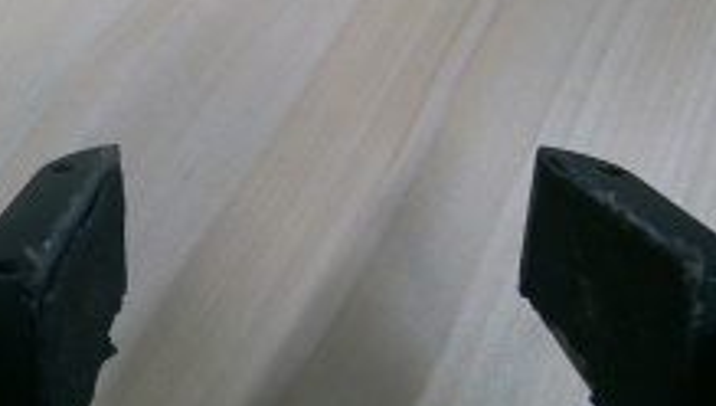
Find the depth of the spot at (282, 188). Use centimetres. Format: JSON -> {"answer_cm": 13.6}
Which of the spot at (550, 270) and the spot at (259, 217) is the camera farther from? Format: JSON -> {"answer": "spot at (259, 217)"}
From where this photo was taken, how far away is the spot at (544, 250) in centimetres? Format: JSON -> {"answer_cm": 9.4}
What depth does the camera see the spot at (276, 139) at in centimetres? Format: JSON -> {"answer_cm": 13.9}
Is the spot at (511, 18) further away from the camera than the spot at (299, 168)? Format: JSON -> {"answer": true}
